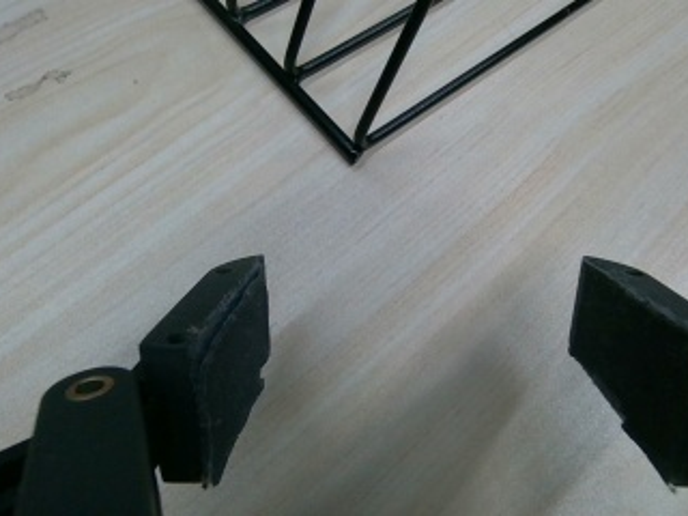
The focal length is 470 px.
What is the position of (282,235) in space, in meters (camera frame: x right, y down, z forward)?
(-0.017, -0.006, 0.131)

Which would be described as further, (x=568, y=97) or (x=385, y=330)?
(x=568, y=97)

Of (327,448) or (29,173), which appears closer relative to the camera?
(327,448)

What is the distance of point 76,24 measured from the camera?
158 millimetres

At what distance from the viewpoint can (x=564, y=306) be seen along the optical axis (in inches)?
4.85

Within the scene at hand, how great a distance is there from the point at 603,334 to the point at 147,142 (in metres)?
0.130

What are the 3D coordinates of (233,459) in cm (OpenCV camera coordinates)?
(-2.6, 4.7, 11.1)

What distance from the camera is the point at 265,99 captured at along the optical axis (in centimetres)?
14.7

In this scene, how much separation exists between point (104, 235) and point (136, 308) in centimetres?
2.3

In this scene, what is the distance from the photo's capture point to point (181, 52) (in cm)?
15.3

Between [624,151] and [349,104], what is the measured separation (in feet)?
0.290

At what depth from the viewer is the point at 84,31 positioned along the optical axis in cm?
15.7

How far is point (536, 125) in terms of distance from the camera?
0.144m

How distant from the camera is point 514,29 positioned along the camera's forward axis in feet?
0.522

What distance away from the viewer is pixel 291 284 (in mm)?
126

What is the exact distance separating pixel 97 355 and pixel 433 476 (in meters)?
0.087

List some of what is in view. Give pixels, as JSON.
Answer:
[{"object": "wire rack", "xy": [392, 69]}]

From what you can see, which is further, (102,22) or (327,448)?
(102,22)
